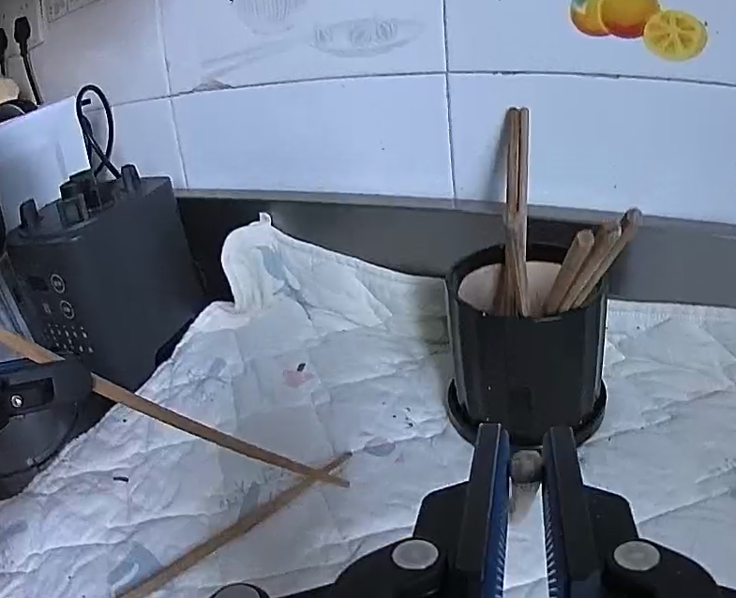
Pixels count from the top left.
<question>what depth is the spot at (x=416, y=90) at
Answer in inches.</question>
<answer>Approximately 17.6 in.</answer>
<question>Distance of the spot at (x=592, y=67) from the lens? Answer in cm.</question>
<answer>Approximately 36.9 cm.</answer>
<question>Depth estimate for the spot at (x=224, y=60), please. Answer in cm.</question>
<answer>Approximately 52.8 cm.</answer>
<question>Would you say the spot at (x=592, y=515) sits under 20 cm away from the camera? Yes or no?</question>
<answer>Yes.</answer>
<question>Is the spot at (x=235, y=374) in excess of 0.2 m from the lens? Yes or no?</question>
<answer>Yes.</answer>
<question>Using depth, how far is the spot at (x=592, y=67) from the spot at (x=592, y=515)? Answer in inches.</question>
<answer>Approximately 14.6 in.</answer>
